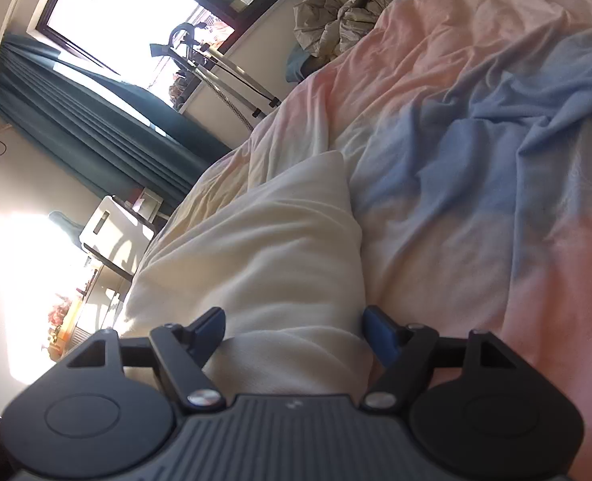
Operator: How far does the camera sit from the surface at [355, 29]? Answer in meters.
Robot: 0.834 meters.
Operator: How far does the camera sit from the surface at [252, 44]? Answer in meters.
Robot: 1.338 meters.
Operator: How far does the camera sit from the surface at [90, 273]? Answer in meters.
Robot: 1.326 meters.
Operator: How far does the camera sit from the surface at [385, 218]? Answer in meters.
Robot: 0.213 meters.
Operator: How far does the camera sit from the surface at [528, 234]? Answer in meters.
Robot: 0.119 meters.
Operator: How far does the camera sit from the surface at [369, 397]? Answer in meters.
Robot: 0.057 meters.
